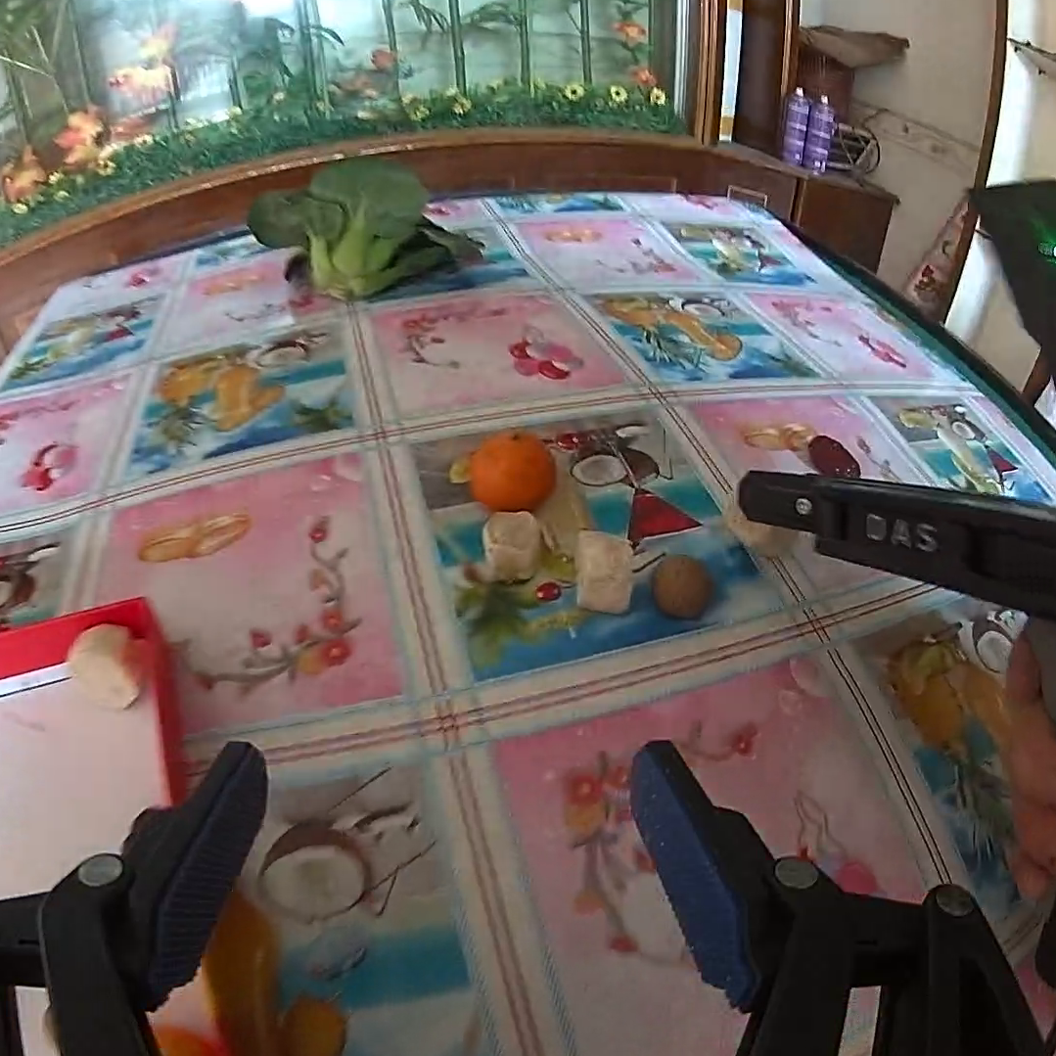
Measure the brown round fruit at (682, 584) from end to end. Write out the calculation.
Real size ≈ 2.2 cm
Edges: (680, 620), (685, 555)
Size in pixels = √((685 - 680)² + (620 - 555)²) = 65 px
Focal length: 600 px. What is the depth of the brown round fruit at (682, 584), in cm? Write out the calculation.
Depth = focal length × real size / size in pixels = 600 × 2.2 / 65 = 20.3 cm
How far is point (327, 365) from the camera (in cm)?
32.3
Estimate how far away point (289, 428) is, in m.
0.285
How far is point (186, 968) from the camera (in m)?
0.066
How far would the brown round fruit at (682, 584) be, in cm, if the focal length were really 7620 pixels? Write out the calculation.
Depth = focal length × real size / size in pixels = 7620 × 2.2 / 65 = 257.9 cm
